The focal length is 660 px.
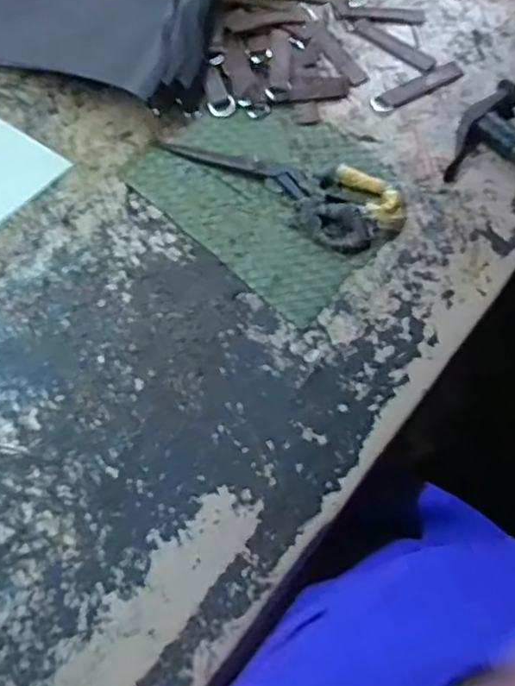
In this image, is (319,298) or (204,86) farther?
(204,86)

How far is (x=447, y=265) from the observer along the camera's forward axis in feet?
1.925

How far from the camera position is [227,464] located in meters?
0.513

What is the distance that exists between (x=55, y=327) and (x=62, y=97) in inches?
10.61

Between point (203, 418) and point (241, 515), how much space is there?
0.081 m

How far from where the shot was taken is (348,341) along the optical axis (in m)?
0.555

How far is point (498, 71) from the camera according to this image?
68.9 cm

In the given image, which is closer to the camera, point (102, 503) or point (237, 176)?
point (102, 503)

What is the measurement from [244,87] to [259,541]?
0.439 meters

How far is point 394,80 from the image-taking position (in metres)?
0.690

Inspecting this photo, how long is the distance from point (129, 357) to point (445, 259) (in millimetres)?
292

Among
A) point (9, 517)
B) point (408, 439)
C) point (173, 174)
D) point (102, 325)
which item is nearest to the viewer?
point (9, 517)

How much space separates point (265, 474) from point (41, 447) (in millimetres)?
176

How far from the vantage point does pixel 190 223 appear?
607 millimetres

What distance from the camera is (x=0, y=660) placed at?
461mm

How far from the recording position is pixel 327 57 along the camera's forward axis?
2.261ft

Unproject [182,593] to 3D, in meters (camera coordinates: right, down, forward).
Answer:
(-0.053, 0.176, 0.477)

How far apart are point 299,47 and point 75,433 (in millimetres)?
462

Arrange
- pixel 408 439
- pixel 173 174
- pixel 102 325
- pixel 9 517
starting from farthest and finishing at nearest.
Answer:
pixel 408 439
pixel 173 174
pixel 102 325
pixel 9 517

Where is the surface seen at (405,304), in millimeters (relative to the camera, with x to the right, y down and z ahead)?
(128, -34, 569)

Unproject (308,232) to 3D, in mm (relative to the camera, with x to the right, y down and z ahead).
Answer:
(46, -101, 594)

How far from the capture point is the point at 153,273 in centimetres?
58.2

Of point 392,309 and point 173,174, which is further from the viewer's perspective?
point 173,174
